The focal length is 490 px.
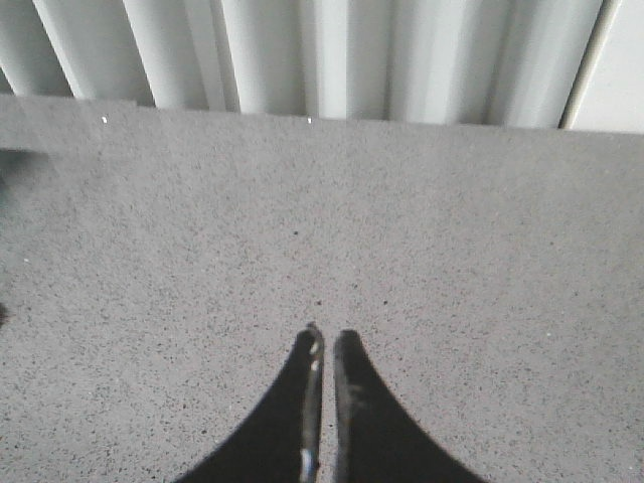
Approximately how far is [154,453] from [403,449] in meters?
0.34

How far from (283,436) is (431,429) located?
12.71 inches

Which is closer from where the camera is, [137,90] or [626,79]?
[626,79]

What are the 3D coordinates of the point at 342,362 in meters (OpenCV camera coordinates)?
(0.003, 0.026, 0.096)

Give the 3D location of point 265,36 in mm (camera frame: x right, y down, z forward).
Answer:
(-74, -237, 604)

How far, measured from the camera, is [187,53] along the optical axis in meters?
0.64

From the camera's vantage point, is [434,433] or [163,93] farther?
[163,93]

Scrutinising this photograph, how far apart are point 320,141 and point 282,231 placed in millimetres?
161

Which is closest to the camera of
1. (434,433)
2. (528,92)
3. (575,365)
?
(434,433)

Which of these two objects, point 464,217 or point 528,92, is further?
point 528,92

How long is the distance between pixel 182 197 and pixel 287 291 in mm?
182

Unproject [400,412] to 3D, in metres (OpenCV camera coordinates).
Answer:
(0.012, 0.029, 0.080)

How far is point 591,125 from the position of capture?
605 mm

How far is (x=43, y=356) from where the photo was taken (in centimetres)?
41.4

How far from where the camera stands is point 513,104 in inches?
24.52

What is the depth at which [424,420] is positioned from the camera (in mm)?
366

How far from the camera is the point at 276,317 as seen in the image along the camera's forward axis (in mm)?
434

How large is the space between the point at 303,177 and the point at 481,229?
20.5 centimetres

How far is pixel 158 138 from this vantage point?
631 millimetres

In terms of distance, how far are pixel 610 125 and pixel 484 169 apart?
0.570ft

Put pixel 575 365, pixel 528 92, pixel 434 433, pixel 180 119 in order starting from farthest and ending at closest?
pixel 180 119
pixel 528 92
pixel 575 365
pixel 434 433

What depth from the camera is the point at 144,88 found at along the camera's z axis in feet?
2.26

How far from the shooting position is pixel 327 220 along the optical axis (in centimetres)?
51.6
